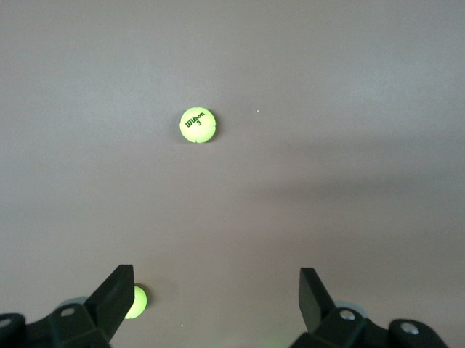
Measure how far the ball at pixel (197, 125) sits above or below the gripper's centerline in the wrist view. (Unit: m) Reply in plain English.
About 0.127 metres up.
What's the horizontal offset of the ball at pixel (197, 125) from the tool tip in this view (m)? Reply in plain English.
Probably 0.059 metres to the left.
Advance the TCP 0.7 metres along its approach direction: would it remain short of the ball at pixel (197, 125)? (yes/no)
No
